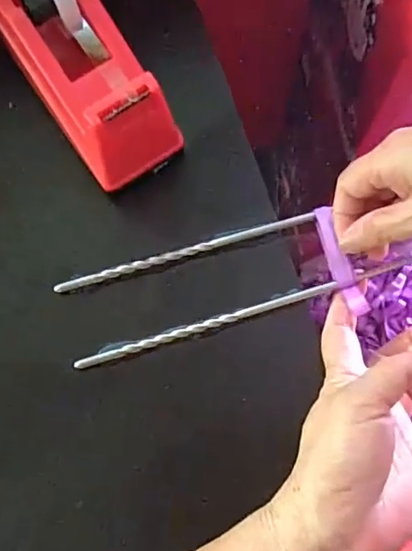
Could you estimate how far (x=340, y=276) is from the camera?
321 millimetres

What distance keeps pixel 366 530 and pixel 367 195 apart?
17.5 centimetres

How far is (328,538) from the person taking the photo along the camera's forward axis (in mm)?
230

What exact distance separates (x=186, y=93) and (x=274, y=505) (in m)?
0.43

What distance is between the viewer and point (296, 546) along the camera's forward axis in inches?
9.11

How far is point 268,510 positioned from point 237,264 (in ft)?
1.41

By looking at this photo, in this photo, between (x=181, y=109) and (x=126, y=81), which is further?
(x=181, y=109)

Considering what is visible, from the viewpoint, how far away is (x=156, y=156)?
0.33m

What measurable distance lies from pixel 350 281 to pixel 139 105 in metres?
0.16

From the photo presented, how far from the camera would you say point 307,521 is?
233 mm

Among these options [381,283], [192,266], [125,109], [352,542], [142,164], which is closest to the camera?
[352,542]

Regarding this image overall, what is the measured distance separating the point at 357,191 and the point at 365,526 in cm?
17.6

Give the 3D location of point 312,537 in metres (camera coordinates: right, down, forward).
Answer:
(0.048, 0.119, 0.231)

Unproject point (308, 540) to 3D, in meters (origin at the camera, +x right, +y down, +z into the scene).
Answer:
(0.047, 0.120, 0.231)

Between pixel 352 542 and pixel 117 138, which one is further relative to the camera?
pixel 117 138

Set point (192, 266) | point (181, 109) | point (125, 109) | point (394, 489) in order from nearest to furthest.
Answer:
point (394, 489) < point (125, 109) < point (181, 109) < point (192, 266)

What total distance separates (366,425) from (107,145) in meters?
0.20

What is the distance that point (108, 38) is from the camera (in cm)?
31.4

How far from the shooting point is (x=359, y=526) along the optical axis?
0.761 ft

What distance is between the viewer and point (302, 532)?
233 mm

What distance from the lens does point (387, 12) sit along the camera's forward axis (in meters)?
0.42

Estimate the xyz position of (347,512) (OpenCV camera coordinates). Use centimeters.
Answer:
(6.4, 10.7, 23.1)

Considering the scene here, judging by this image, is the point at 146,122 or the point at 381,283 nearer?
the point at 146,122
